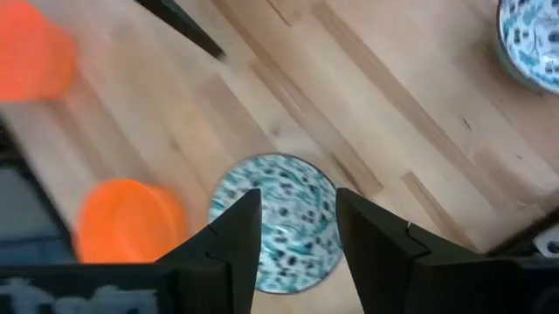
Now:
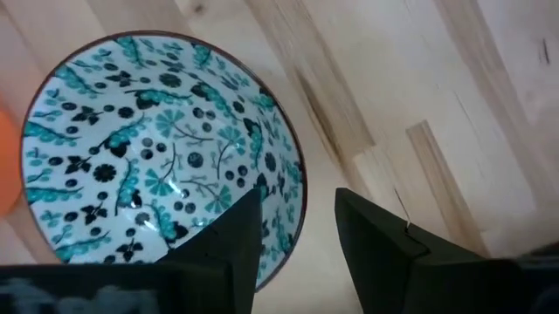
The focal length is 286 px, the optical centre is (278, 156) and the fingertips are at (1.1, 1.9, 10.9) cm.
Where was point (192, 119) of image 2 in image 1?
[280, 189]
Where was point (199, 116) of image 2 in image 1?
[283, 187]
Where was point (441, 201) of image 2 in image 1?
[433, 216]
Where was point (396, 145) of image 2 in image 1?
[397, 186]
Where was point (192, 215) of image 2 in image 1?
[286, 244]
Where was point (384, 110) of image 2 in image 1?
[385, 167]
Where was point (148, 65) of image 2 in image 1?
[258, 167]
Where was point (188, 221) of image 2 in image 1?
[284, 248]
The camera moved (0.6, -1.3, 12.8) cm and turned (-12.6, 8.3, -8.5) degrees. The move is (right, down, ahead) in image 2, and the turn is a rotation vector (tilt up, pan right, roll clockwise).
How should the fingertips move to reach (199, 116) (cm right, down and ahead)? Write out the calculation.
Match in image 1: (283, 187)
Lens distortion: small
With the camera's turn undone = (283, 187) rotated by (12.6, -8.3, 8.5) degrees = (241, 121)
Parallax in x = 241 - 199 = 42 px
Pixels from centre = 241 - 278 = -37 px
Depth = (focal length · move right - pixels from centre · move ahead) / parallax = (286 · 0.6 - (-37) · 12.8) / 42 = (171.6 - (-473.6)) / 42 = 645.2 / 42 = 15.4 cm
Right of the camera = (x - centre x) · depth / focal length = (199 - 278) · 15.4 / 286 = -4.3 cm
Down from the camera = (y - centre y) · depth / focal length = (116 - 156) · 15.4 / 286 = -2.2 cm
Offset = (right, down, depth) - fingertips = (-4.3, -2.2, 15.4) - (1.1, 1.9, 10.9) = (-5.4, -4.1, 4.5) cm
Would the fingertips close on that exact spot? no
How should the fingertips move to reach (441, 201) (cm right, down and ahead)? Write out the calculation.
Match in image 1: (433, 216)
Lens distortion: small
With the camera's turn undone = (433, 216) rotated by (12.6, -8.3, 8.5) degrees = (375, 168)
Parallax in x = 375 - 441 = -66 px
Pixels from centre = 375 - 278 = 97 px
Depth = (focal length · move right - pixels from centre · move ahead) / parallax = (286 · 0.6 - 97 · 12.8) / (-66) = (171.6 - 1241.6) / (-66) = -1070 / (-66) = 16.2 cm
Right of the camera = (x - centre x) · depth / focal length = (441 - 278) · 16.2 / 286 = 9.2 cm
Down from the camera = (y - centre y) · depth / focal length = (201 - 156) · 16.2 / 286 = 2.5 cm
Offset = (right, down, depth) - fingertips = (9.2, 2.5, 16.2) - (1.1, 1.9, 10.9) = (8.1, 0.6, 5.3) cm
Would the fingertips close on that exact spot? no
